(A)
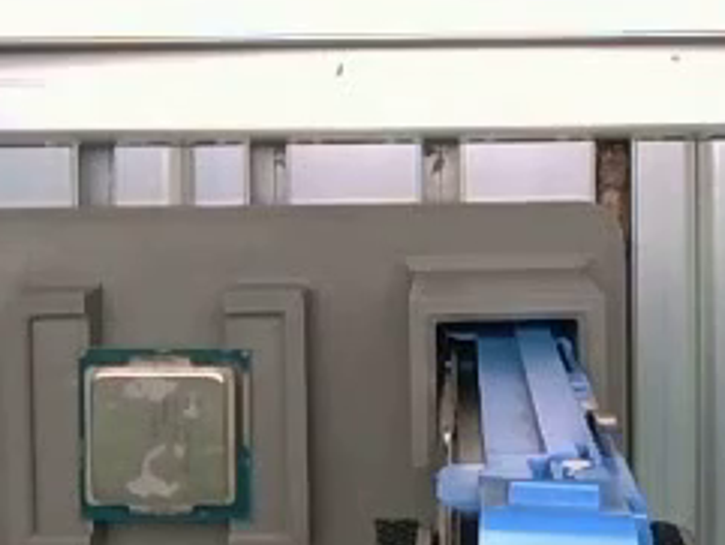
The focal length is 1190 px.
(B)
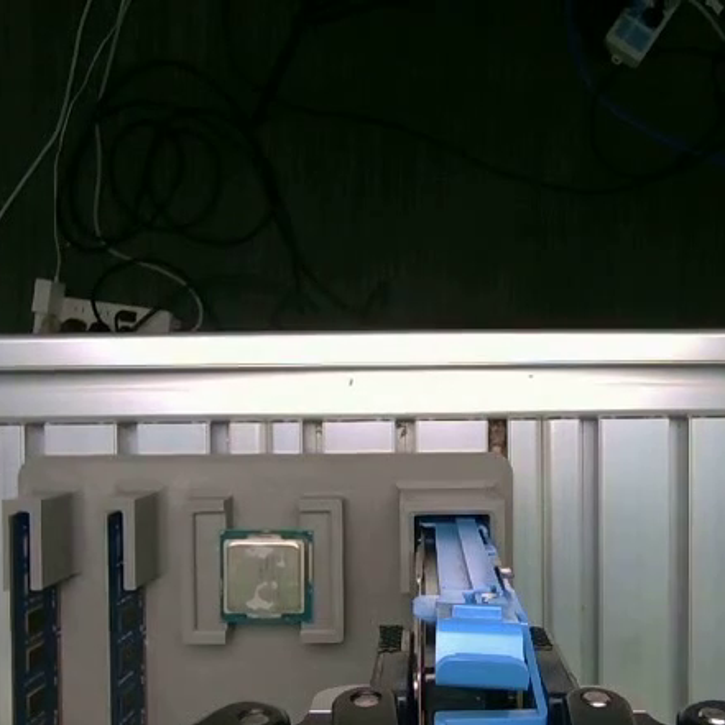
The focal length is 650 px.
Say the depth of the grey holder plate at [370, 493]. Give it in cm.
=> Approx. 27.3 centimeters.
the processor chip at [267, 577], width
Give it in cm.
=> Approx. 3.6 centimeters.
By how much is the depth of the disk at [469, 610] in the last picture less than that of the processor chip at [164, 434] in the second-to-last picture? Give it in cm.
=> 10.7 centimeters.
